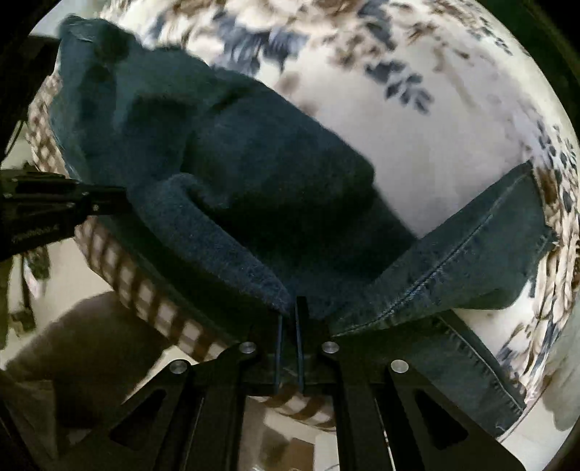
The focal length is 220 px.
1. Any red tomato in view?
no
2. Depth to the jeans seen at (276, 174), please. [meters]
0.116
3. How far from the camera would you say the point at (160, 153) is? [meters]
0.118
